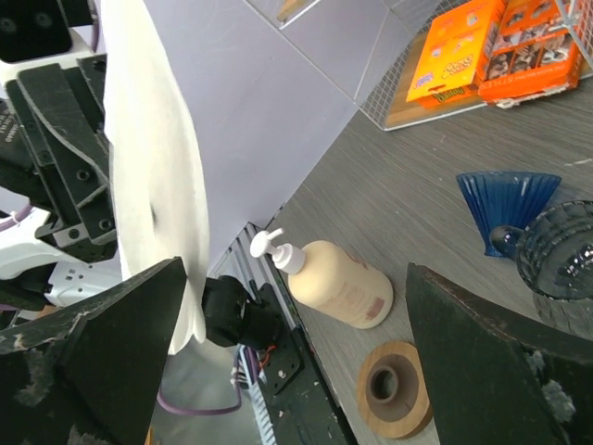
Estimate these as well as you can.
> How far is point (157, 324) from where the picture was taken? Answer in a sentence.
Relative to the camera, point (157, 324) sits at a depth of 12.4 cm.
> how far past point (21, 381) is point (489, 273), depth-wise
Answer in a sentence.
Compared with point (21, 381), point (489, 273) is farther from the lens by 35.1 cm.
> What's the spatial distance between point (499, 420) and point (489, 273)? Answer in a sentence.
The segment joining point (499, 420) and point (489, 273) has a length of 37.3 cm.
> camera to point (475, 180) distance pls
Answer in a sentence.
In this image, the depth of point (475, 180) is roughly 38.0 cm.
> Depth of point (541, 48) from the viewer? Answer in a sentence.
Point (541, 48) appears at a camera distance of 44.4 cm.
> Tell me if point (77, 327) is beyond 17 cm from the camera. (yes/no)
no
